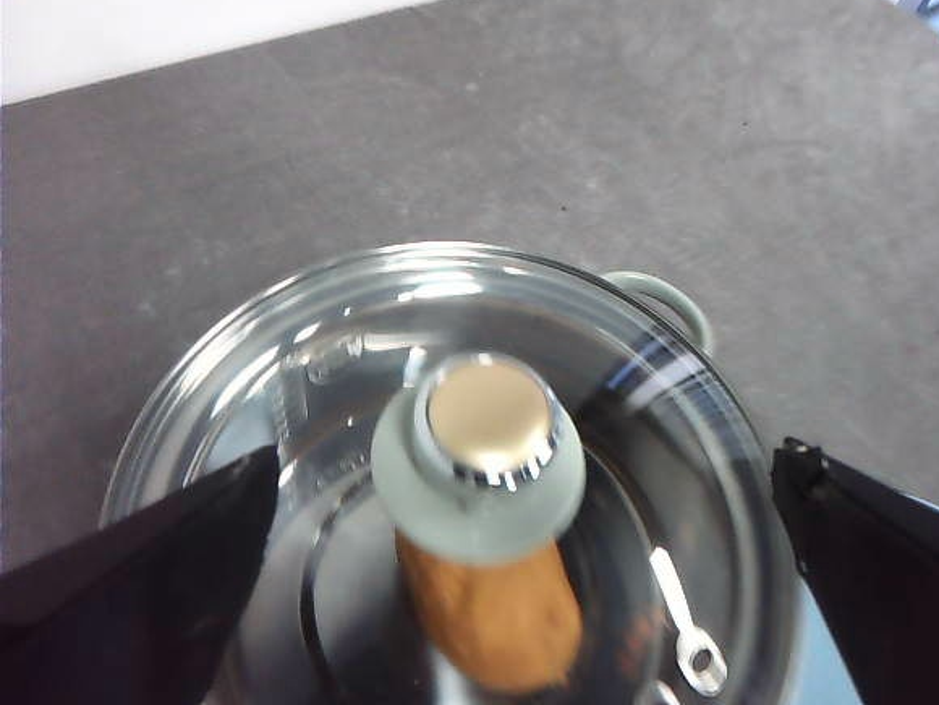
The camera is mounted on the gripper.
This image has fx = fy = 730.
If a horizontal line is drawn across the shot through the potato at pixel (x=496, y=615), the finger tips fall above it.
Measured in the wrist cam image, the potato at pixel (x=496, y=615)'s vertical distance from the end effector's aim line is 13.0cm down.
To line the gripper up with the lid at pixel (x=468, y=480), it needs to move 1.8cm to the left.
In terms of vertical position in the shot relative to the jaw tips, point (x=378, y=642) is further down.
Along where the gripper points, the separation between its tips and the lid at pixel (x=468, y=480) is 7.4cm.
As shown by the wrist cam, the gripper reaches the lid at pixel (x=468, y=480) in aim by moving down.
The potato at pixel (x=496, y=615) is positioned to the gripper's left.
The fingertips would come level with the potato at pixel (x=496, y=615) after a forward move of 10.5cm.
